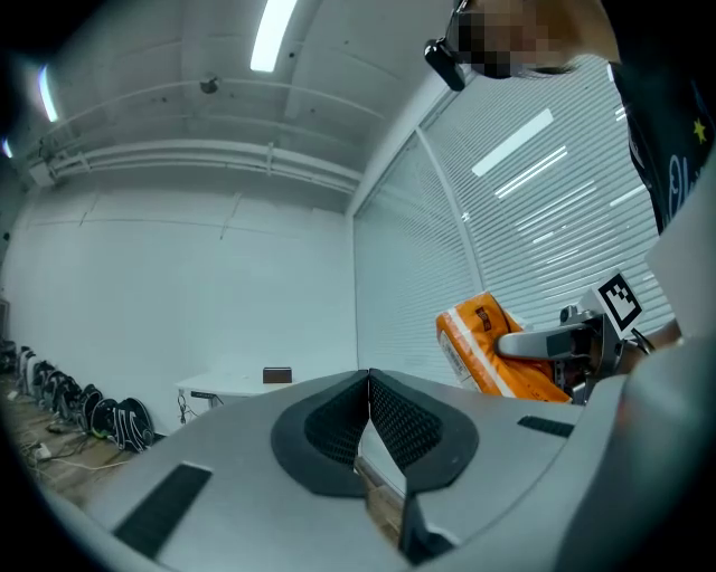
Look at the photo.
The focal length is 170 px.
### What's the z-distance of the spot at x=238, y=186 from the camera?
1.59 meters

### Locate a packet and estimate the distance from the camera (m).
x=479, y=342, 0.14 meters

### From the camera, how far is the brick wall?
No brick wall in view

